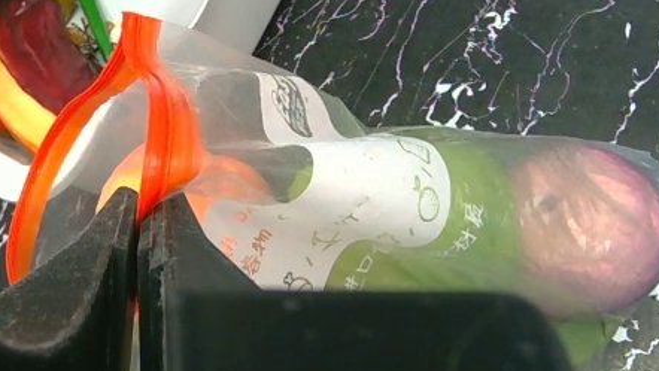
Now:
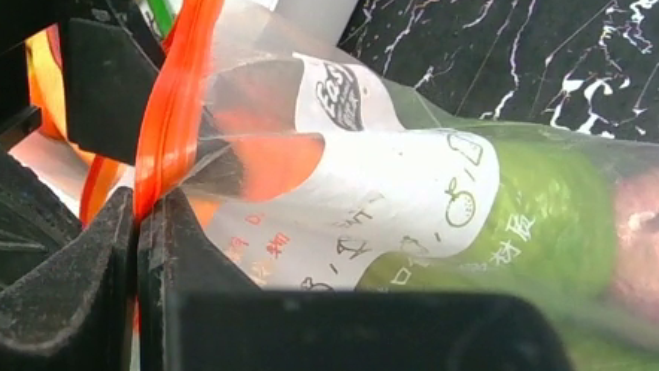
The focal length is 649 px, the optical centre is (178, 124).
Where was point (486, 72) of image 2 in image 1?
[377, 77]
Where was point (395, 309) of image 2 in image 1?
on the gripper
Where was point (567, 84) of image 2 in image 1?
[439, 87]
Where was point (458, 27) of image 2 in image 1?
[355, 40]
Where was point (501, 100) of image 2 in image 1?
[388, 100]
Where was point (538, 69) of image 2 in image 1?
[417, 75]
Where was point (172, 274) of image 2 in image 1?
on the gripper
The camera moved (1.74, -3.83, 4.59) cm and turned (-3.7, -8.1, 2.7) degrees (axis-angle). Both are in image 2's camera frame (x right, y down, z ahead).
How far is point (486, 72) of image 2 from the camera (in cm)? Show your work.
Same point in image 1: (377, 77)
Lens distortion: small
Without the rotation = (377, 77) rotated by (3.7, 8.1, -2.7) degrees = (481, 18)
Disparity in y = 18 - 72 = -54 px
Pixels from centre = 18 - 124 = -106 px
Depth = (focal length * move down - pixels from centre * move ahead) / disparity = (649 * (-3.83) - (-106) * 4.59) / (-54) = (-2485.67 - (-486.54)) / (-54) = -1999.13 / (-54) = 37.0 cm
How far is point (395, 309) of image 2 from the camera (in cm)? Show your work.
Same point in image 1: it moves with the camera, so can't triangulate
Depth by eye ~ 3.4 cm
